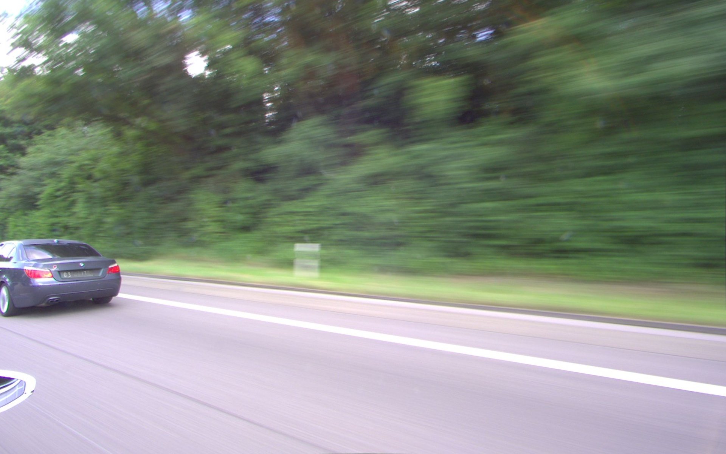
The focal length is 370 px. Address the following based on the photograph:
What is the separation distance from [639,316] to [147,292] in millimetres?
11138

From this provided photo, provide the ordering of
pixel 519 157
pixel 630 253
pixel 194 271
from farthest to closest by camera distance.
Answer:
pixel 194 271, pixel 519 157, pixel 630 253

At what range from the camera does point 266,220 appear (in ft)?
56.4

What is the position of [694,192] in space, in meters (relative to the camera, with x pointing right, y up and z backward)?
(7.37, 0.89, -8.27)

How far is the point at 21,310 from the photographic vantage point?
6.71m

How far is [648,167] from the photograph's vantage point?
9.08 m

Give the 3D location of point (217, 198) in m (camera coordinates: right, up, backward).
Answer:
(-6.89, 1.62, -17.58)

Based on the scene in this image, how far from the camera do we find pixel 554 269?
946cm

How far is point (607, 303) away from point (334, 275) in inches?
277

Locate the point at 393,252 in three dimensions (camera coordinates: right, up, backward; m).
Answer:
(0.97, -0.59, -12.14)

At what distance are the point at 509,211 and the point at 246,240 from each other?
1113 cm

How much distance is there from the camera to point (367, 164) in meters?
12.9

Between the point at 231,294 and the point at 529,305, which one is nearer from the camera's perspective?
the point at 529,305

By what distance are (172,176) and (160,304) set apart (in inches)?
544

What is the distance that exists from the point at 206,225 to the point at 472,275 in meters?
13.2

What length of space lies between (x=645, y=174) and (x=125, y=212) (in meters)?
24.1

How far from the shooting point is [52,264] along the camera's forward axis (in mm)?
5999

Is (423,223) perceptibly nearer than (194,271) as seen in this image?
Yes

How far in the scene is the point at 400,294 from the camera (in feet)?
29.1

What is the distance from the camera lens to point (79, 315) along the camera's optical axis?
713 cm

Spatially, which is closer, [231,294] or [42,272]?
[42,272]

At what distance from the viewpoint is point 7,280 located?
6.95 metres

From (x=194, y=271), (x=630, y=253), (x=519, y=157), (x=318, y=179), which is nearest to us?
(x=630, y=253)
